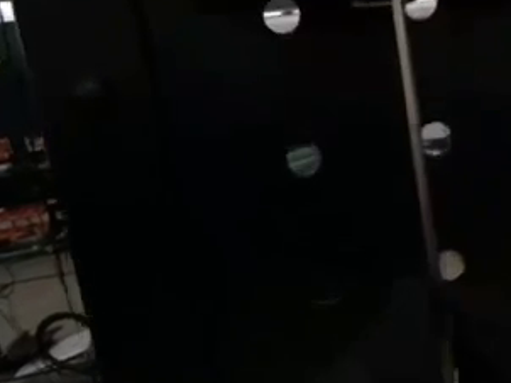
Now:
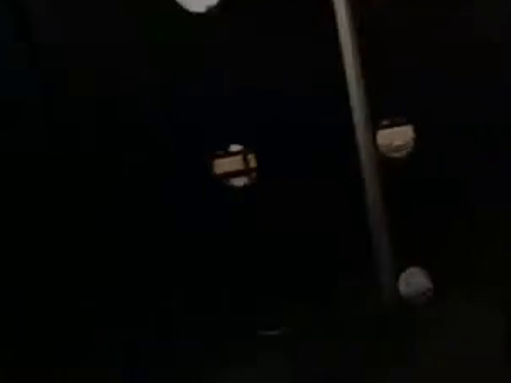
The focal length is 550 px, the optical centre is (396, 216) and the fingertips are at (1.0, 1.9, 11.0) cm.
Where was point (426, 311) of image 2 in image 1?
[453, 294]
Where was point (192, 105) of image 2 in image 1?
[274, 109]
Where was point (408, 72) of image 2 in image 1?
[449, 86]
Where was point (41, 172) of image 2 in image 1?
[151, 159]
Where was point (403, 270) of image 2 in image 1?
[443, 253]
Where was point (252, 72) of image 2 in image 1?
[323, 83]
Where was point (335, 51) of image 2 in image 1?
[390, 69]
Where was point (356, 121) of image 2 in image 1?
[410, 128]
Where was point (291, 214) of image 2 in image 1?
[349, 201]
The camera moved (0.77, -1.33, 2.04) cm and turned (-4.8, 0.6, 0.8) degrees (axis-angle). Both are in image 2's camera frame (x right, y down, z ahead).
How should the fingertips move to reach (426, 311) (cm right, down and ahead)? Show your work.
In image 1: (453, 294)
Lens distortion: small
Corrected for the turn = (453, 294) rotated by (4.8, -0.6, -0.8) degrees = (447, 247)
Disparity in y = 247 − 311 = -64 px
Pixels from centre = 247 − 216 = 31 px
Depth = (focal length × move down − pixels from centre × move ahead) / disparity = (550 × (-1.33) − 31 × 2.04) / (-64) = (-731.5 − 63.24) / (-64) = -794.74 / (-64) = 12.4 cm
Right of the camera = (x − centre x) × depth / focal length = (426 − 396) × 12.4 / 550 = 0.7 cm
Down from the camera = (y − centre y) × depth / focal length = (311 − 216) × 12.4 / 550 = 2.1 cm
Offset = (right, down, depth) − fingertips = (0.7, 2.1, 12.4) − (1.0, 1.9, 11.0) = (-0.3, 0.2, 1.4) cm
Between the fingers? maybe
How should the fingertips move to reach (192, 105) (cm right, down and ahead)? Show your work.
In image 1: (274, 109)
Lens distortion: small
Corrected for the turn = (274, 109) rotated by (4.8, -0.6, -0.8) degrees = (264, 62)
Disparity in x = 264 − 192 = 72 px
Pixels from centre = 264 − 396 = -132 px
Depth = (focal length × move right − pixels from centre × move ahead) / disparity = (550 × 0.77 − (-132) × 2.04) / 72 = (423.5 − (-269.28)) / 72 = 692.78 / 72 = 9.6 cm
Right of the camera = (x − centre x) × depth / focal length = (192 − 396) × 9.6 / 550 = -3.6 cm
Down from the camera = (y − centre y) × depth / focal length = (105 − 216) × 9.6 / 550 = -1.9 cm
Offset = (right, down, depth) − fingertips = (-3.6, -1.9, 9.6) − (1.0, 1.9, 11.0) = (-4.6, -3.8, -1.4) cm
Between the fingers? no
